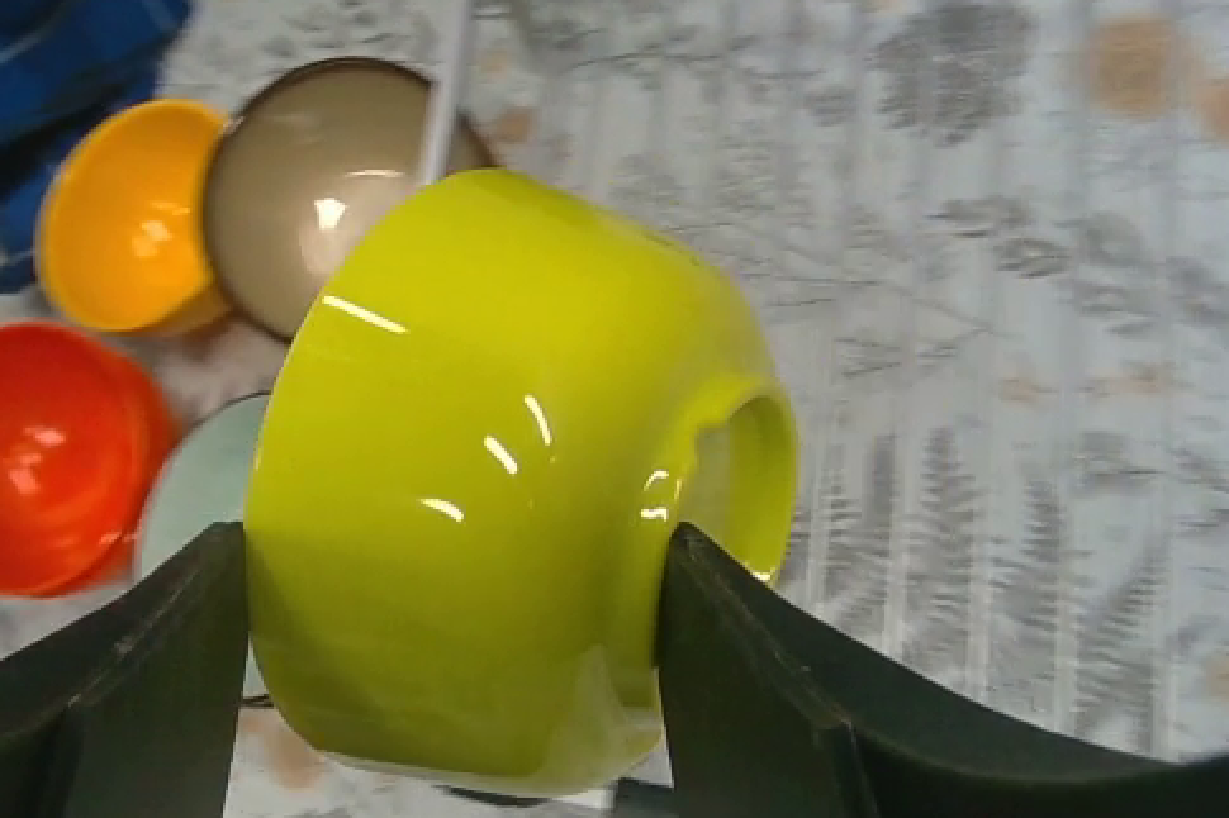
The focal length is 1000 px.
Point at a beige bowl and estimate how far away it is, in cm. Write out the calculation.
Position in the image: (318, 155)
Edges: (219, 280), (394, 67)
Span in the image = √((394 - 219)² + (280 - 67)²) = 276 px
Actual span ≈ 10.2 cm
Distance from the camera = focal length · actual span / span in the image = 1000 · 10.2 / 276 = 37.0 cm
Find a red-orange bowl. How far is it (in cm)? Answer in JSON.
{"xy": [41, 434], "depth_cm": 43.2}
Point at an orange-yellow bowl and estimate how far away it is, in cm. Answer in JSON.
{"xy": [125, 269], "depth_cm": 47.2}
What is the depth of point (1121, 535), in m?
0.322
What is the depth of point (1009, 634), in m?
0.327
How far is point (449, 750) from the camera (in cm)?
14.2
